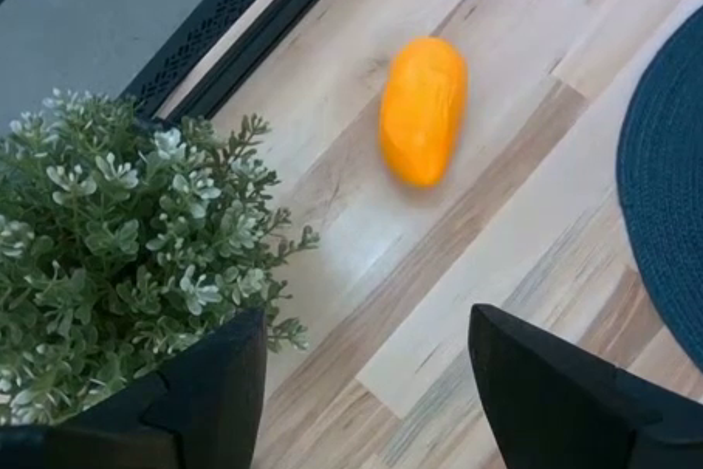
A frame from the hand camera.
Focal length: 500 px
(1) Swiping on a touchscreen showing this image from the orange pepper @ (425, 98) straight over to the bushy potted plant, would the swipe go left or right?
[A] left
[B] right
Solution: A
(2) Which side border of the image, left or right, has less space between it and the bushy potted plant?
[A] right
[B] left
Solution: B
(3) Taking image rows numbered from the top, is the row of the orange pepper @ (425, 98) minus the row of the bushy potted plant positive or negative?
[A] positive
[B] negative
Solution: B
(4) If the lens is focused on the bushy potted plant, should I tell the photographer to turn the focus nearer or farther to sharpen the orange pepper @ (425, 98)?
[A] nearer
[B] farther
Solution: B
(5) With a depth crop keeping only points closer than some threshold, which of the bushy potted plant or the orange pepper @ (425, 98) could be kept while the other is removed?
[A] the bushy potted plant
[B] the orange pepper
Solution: A
